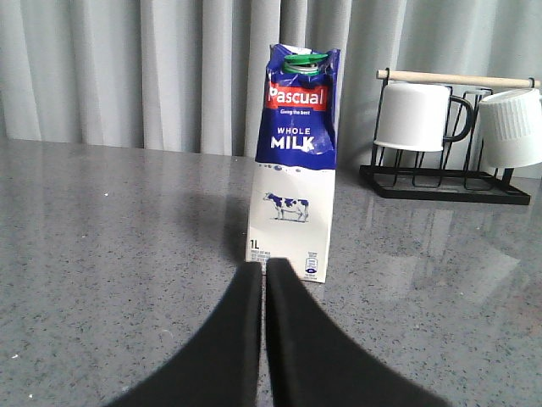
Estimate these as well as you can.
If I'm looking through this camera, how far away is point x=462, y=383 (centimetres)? 27.3
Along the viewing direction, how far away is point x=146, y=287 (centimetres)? 34.9
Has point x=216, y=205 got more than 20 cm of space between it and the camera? Yes.
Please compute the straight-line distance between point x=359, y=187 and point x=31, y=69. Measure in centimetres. 61.9
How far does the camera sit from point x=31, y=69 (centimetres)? 75.6
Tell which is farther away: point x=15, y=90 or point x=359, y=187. point x=15, y=90
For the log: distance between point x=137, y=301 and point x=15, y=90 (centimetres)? 61.7
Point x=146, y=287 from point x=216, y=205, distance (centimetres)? 20.1
